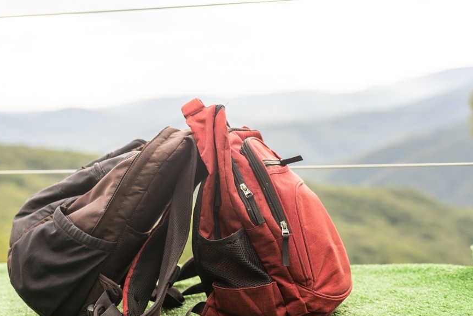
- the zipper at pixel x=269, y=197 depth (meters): 1.3
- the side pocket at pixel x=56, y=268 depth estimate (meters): 1.3
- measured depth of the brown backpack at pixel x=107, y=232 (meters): 1.3
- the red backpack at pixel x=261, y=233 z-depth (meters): 1.3
